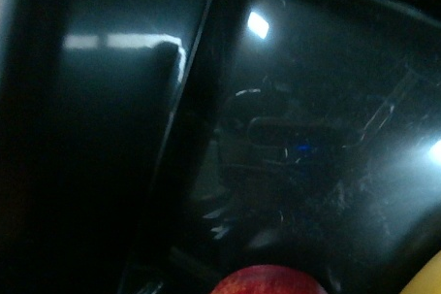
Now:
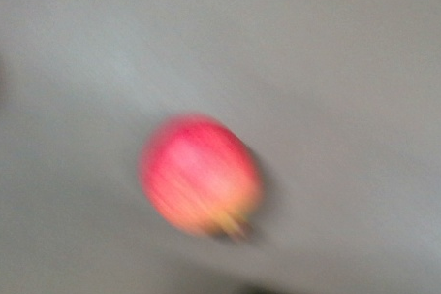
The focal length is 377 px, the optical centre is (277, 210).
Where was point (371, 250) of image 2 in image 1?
out of view
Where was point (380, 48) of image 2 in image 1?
out of view
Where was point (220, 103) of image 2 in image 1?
out of view
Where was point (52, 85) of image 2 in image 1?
out of view
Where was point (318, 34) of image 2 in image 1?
out of view
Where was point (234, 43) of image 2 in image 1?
out of view
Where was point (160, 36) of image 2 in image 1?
out of view
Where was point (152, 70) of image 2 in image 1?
out of view
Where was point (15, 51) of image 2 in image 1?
out of view
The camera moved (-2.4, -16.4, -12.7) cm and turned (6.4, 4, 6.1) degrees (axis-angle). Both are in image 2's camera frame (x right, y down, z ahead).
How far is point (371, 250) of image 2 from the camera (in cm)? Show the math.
Same point in image 1: out of view, so can't triangulate
Depth by eye ≈ 29.9 cm
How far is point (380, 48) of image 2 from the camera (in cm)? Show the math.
Same point in image 1: out of view, so can't triangulate
Depth by eye ≈ 28.7 cm
